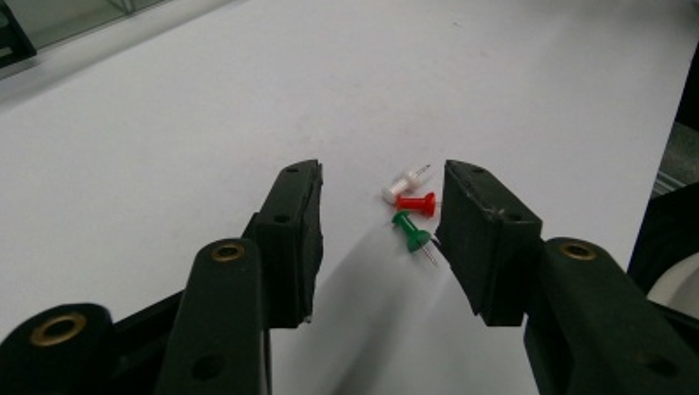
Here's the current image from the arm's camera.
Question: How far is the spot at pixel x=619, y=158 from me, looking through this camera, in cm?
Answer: I'd estimate 17.0 cm.

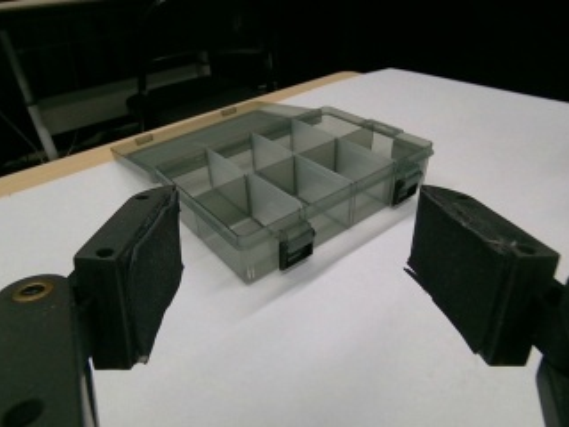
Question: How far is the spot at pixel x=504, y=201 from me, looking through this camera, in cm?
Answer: I'd estimate 32.5 cm.

